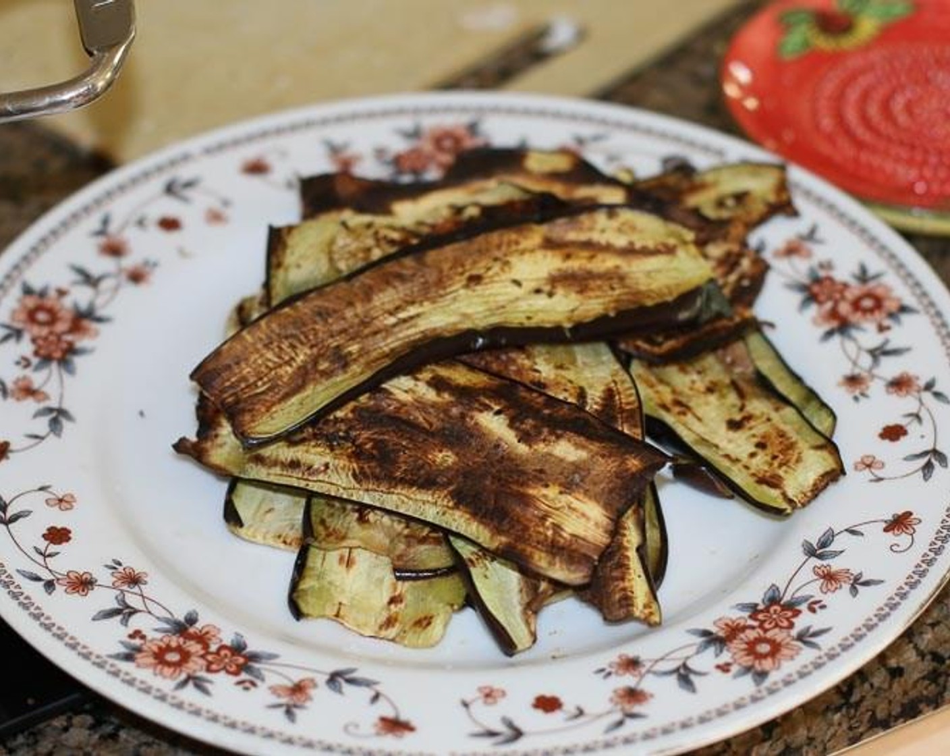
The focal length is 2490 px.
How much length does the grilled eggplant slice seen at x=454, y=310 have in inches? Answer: approximately 5.5 inches
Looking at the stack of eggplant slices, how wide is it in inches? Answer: approximately 6.3 inches
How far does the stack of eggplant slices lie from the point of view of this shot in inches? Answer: approximately 26.0 inches
